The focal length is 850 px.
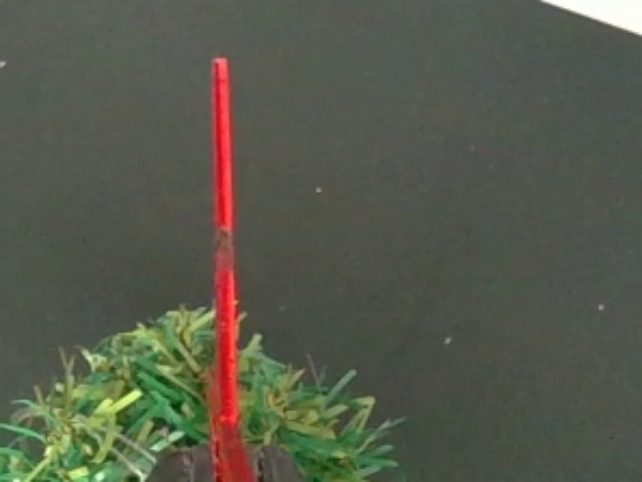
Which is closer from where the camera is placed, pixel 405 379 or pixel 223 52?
pixel 405 379

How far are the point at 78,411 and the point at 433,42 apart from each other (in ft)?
1.285

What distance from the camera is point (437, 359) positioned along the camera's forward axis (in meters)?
0.444

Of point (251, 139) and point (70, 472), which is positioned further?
point (251, 139)

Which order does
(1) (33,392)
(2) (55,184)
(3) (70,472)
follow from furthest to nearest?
(2) (55,184), (1) (33,392), (3) (70,472)

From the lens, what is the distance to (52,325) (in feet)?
1.431

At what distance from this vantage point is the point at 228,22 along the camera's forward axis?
1.706 feet

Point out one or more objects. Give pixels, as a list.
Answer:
- thin flat red ornament [225,301]

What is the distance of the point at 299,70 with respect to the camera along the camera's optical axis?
0.509m

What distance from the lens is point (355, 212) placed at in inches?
18.63

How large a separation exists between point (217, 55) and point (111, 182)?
0.105 meters

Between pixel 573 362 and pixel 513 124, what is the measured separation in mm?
139

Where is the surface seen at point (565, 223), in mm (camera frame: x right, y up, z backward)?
(130, 10, -479)

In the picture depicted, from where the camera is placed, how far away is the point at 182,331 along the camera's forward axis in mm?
209

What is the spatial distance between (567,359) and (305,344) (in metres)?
0.131

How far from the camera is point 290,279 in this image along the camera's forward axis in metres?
0.455

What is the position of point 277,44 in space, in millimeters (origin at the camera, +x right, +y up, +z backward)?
(-27, 121, -515)

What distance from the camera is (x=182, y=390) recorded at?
0.634 ft
